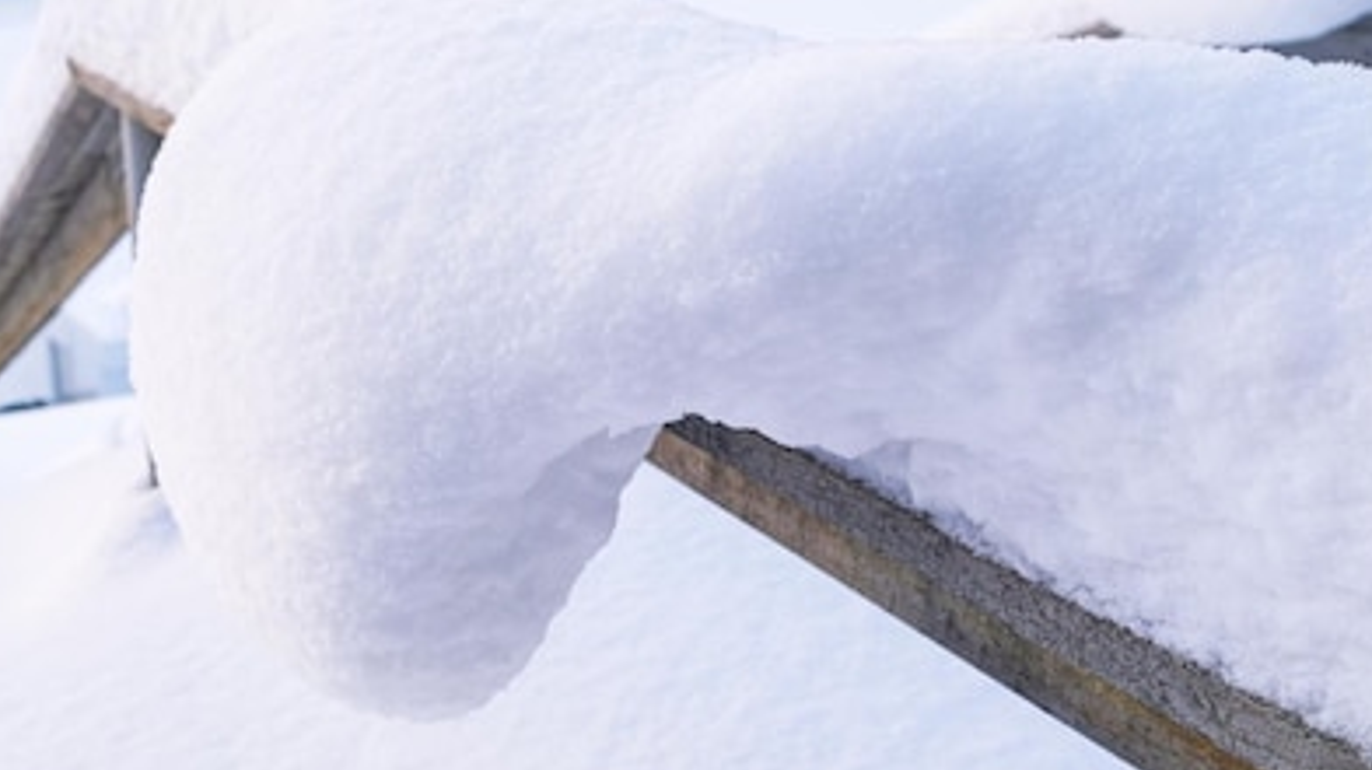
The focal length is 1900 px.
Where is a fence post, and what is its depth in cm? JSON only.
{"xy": [134, 183], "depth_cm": 374.9}
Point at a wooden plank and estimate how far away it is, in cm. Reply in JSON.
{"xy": [1, 292], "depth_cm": 442.6}
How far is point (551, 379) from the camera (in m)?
1.857
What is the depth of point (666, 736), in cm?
328.2
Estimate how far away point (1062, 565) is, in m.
1.793
